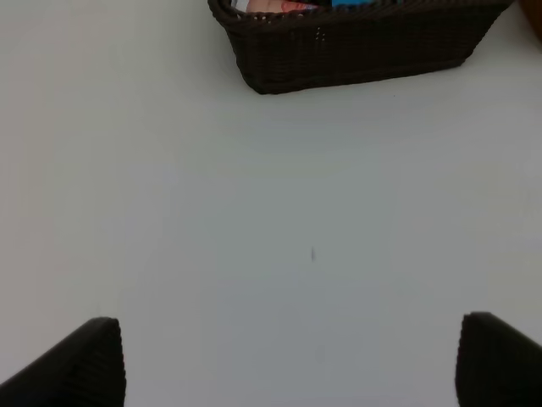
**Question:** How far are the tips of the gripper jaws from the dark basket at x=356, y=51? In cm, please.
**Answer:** 28.7 centimeters

